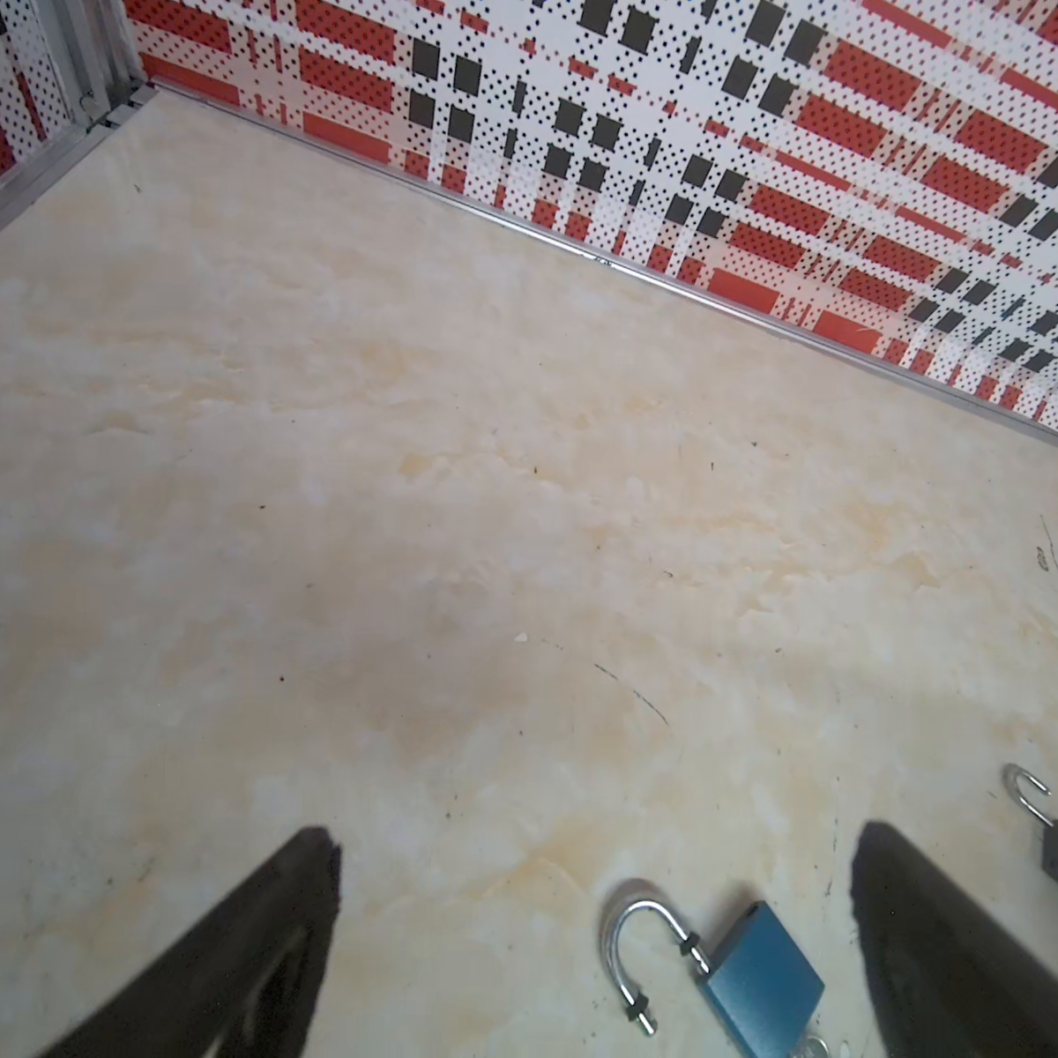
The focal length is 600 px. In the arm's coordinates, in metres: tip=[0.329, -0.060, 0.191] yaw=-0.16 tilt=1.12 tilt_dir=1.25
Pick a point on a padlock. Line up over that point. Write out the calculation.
Padlock: pixel (761, 986)
Going straight down, the gripper lands at: (445, 940)
Gap right in the image ≈ 0.129 m
Gap up in the image ≈ -0.015 m
Image right, in the arm's axes = (cos(yaw), sin(yaw)) = (cos(-0.16), sin(-0.16)) = (0.987, -0.159)
Image up, in the arm's axes = (-sin(yaw), cos(yaw)) = (0.159, 0.987)
Move = gap right × image right + gap up × image up = 0.129 × (0.987, -0.159) + (-0.015) × (0.159, 0.987) = (0.125, -0.035) m
Goal = tip + move = (0.329, -0.060) + (0.125, -0.035) = (0.454, -0.095) m
Length of the move = √(0.125² + (-0.035)²) = 0.130 m
Lined up before moving (within 0.02 m)? 0.130 ≥ 0.02, so no
